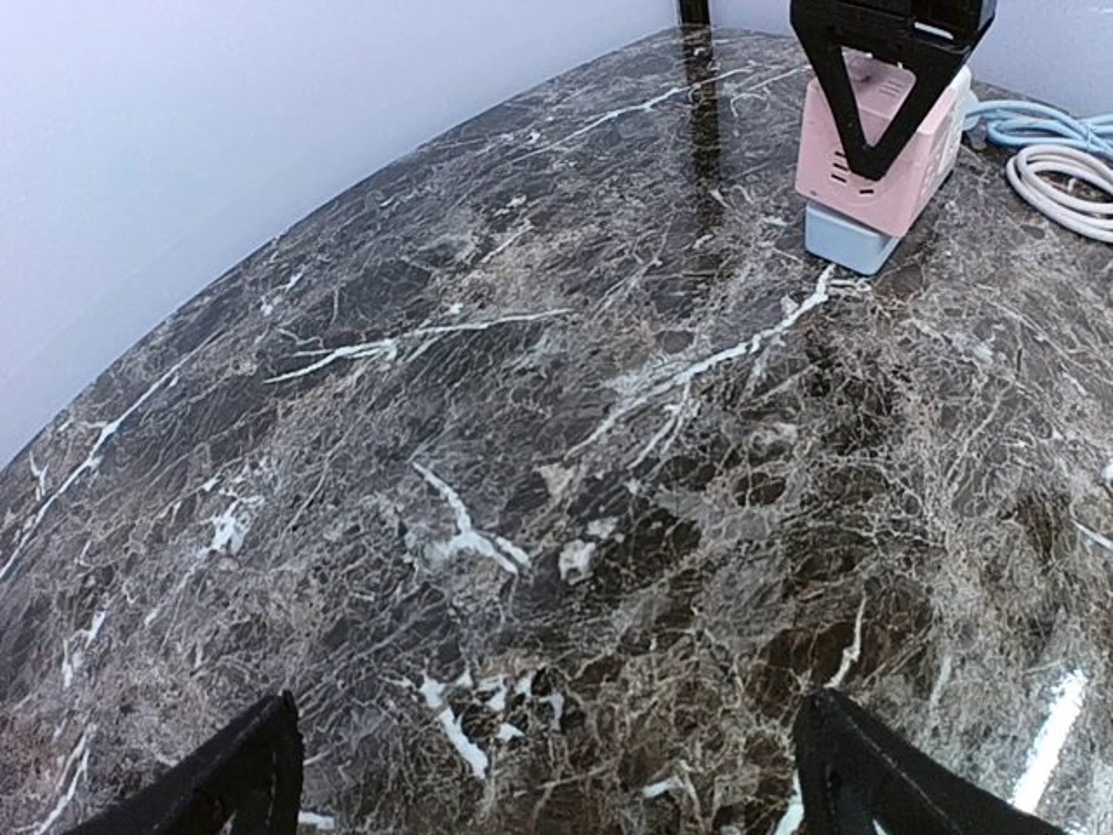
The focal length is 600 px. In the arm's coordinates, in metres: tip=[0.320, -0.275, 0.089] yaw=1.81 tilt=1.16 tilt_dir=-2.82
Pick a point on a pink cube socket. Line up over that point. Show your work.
Pink cube socket: pixel (887, 204)
Spot straight below the gripper: (606, 786)
Gap right in the picture ≈ 0.151 m
Gap up in the picture ≈ 0.202 m
Picture right, in the arm's axes = (cos(yaw), sin(yaw)) = (cos(1.81), sin(1.81)) = (-0.237, 0.972)
Picture up, in the arm's axes = (-sin(yaw), cos(yaw)) = (-0.972, -0.237)
Move = gap right × picture right + gap up × picture up = 0.151 × (-0.237, 0.972) + 0.202 × (-0.972, -0.237) = (-0.232, 0.099) m
New position = tip + move = (0.320, -0.275) + (-0.232, 0.099) = (0.088, -0.176) m
Distance to move = √((-0.232)² + 0.099²) = 0.252 m
Already lined up (within 0.02 m)? 0.252 ≥ 0.02, so no
